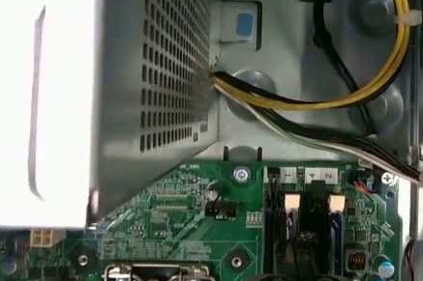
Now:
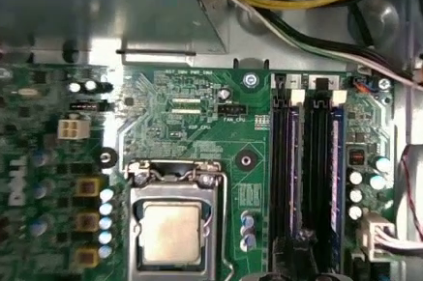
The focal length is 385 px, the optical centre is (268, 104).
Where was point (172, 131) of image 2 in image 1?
[157, 230]
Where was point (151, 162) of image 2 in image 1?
[133, 266]
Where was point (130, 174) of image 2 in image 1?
[110, 279]
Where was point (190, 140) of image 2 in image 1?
[176, 240]
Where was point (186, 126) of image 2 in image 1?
[171, 224]
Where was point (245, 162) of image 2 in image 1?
[235, 264]
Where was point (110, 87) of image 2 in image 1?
hidden
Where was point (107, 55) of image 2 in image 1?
hidden
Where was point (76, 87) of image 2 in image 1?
hidden
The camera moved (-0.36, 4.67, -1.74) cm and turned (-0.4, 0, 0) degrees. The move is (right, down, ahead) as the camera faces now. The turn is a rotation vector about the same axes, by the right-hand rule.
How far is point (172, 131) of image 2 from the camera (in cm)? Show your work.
Same point in image 1: (157, 230)
Lens distortion: small
Corrected for the turn = (157, 230) rotated by (0.4, 0, 0) degrees = (157, 227)
Shift in y = 227 − 131 = 96 px
Pixels from centre = 227 − 104 = 123 px
Depth = (focal length × move down − pixels from centre × move ahead) ÷ shift = (385 × 4.67 − 123 × (-1.74)) ÷ 96 = (1797.95 − (-214.02)) ÷ 96 = 2011.97 ÷ 96 = 21.0 cm
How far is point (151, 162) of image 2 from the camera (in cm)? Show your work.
Same point in image 1: (133, 266)
Lens distortion: small
Corrected for the turn = (133, 266) rotated by (0.4, 0, 0) degrees = (133, 263)
Shift in y = 263 − 162 = 101 px
Pixels from centre = 263 − 104 = 159 px
Depth = (focal length × move down − pixels from centre × move ahead) ÷ shift = (385 × 4.67 − 159 × (-1.74)) ÷ 101 = (1797.95 − (-276.66)) ÷ 101 = 2074.61 ÷ 101 = 20.5 cm
